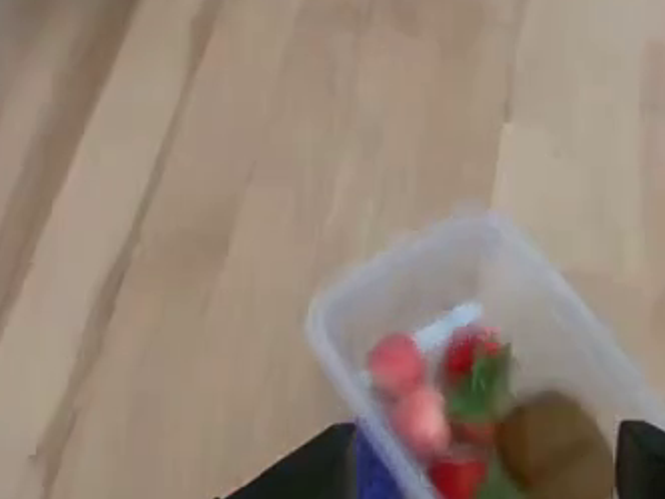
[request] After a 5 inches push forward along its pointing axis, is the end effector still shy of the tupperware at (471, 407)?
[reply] Yep
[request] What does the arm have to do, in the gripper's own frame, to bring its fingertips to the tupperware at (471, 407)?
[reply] Right by 0.5 inches, down by 3.3 inches, forward by 7.2 inches
